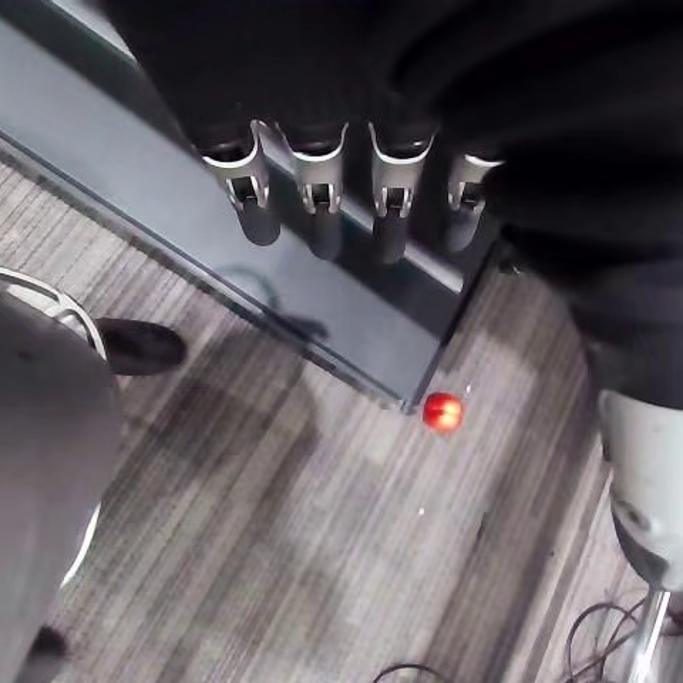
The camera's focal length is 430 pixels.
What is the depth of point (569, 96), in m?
0.051
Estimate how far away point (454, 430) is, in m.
0.703
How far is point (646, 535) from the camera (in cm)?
11.5
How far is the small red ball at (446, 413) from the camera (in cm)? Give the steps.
Real span ≈ 6.4 cm
Opposite edges: (421, 413), (464, 413)
Span in the image = 464 − 421 = 43 px
Distance from the camera = focal length × real span ÷ span in the image = 430 × 6.4 ÷ 43 = 64.0 cm
